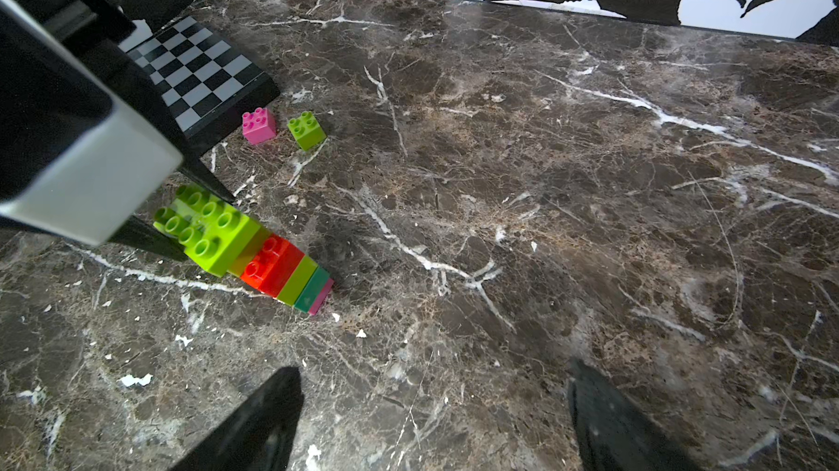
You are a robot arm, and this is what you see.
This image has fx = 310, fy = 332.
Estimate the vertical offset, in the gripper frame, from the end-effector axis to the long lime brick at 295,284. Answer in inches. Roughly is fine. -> Down 2 in
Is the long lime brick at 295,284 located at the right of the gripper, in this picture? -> No
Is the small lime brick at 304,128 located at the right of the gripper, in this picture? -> No
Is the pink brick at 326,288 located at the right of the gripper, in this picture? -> No
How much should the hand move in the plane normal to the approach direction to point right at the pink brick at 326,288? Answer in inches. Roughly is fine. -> Left 4 in, down 4 in
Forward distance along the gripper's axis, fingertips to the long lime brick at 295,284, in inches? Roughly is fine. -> 4 in
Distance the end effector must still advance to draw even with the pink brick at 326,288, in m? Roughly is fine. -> 0.14 m
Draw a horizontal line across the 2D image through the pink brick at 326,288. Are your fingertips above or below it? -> Below
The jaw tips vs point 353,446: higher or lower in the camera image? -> Higher
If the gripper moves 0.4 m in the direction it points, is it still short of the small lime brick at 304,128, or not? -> No
